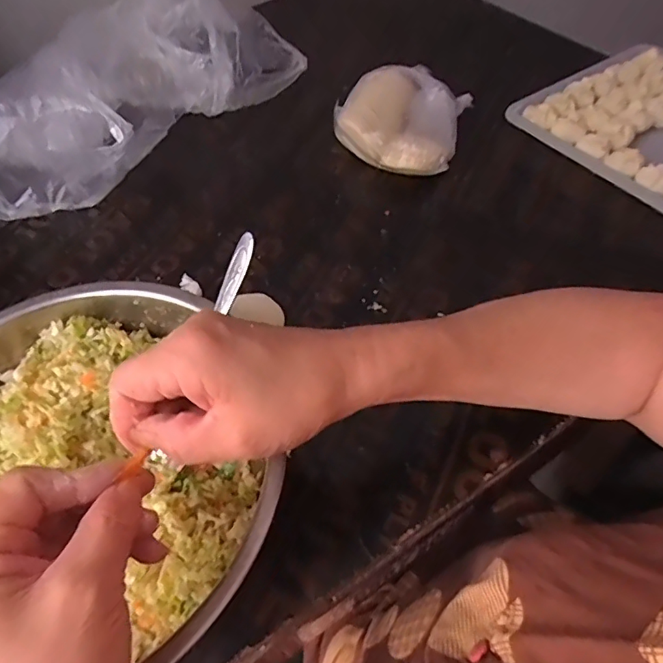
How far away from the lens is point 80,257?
1.613 feet

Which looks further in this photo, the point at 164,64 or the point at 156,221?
the point at 164,64

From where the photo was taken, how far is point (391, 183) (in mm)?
519

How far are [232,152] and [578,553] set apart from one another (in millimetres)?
506

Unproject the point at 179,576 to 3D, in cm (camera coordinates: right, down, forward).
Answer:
(-8.6, 13.8, 28.7)

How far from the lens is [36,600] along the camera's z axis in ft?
0.58

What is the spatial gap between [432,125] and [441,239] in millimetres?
133

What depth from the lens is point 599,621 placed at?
213 mm

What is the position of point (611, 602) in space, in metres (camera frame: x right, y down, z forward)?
(0.120, 0.116, 0.218)

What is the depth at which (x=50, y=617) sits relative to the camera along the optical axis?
17.4 cm

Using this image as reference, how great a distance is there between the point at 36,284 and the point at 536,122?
1.723 ft

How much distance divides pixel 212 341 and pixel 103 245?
0.34m

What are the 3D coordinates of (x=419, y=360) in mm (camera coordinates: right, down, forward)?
(43, 14, 247)

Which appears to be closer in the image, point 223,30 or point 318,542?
point 318,542

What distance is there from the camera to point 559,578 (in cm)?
24.6

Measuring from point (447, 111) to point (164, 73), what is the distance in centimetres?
32.0

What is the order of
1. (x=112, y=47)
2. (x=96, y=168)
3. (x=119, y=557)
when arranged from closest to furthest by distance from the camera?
(x=119, y=557) < (x=96, y=168) < (x=112, y=47)

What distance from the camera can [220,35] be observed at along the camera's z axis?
55.0 centimetres

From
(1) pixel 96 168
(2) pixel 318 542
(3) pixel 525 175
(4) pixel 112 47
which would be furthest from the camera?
(4) pixel 112 47

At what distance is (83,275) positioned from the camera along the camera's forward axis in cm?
47.7

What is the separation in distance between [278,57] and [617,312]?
48.4 cm

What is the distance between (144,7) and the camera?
1.890ft

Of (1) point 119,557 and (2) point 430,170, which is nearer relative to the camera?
(1) point 119,557
